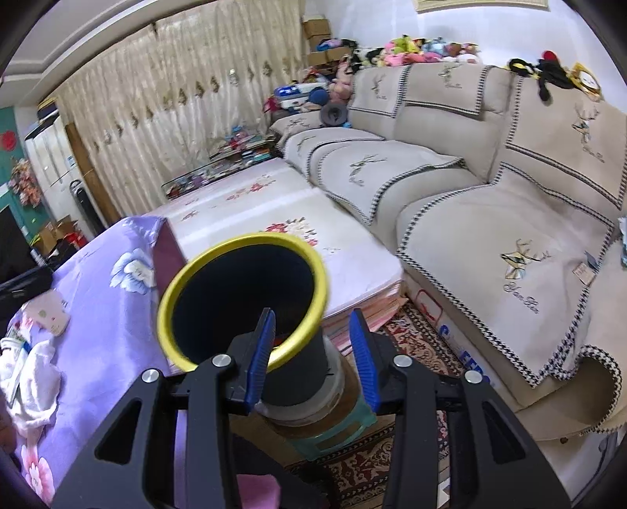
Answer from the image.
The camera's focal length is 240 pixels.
**How far is the green stool at x=336, y=428 from where the picture was taken?
[a] 92.4 cm [b] 43.7 cm [c] 9.8 cm [d] 20.7 cm**
b

**What is the depth value of the point at x=400, y=232?
[a] 264.3 cm [b] 144.9 cm [c] 79.5 cm**
c

**how far is it the point at x=400, y=232 to the green stool at x=336, y=428
[a] 33.9 cm [b] 64.3 cm**
b

**What's the additional depth of the point at x=202, y=243 compared with the point at x=493, y=161?
[a] 55.7 cm [b] 35.3 cm**
a

**the point at x=242, y=133 further than 500 cm from cam
[a] Yes [b] No**
b

**Tell me how far it is between the point at x=428, y=359 and the point at x=242, y=133.
[a] 677.4 cm [b] 273.5 cm [c] 430.5 cm [d] 173.8 cm**
b

**Judging from the image, how far is the point at x=202, y=243 from the point at x=414, y=307?
[a] 378.7 cm [b] 670.4 cm [c] 213.9 cm [d] 120.9 cm**
d

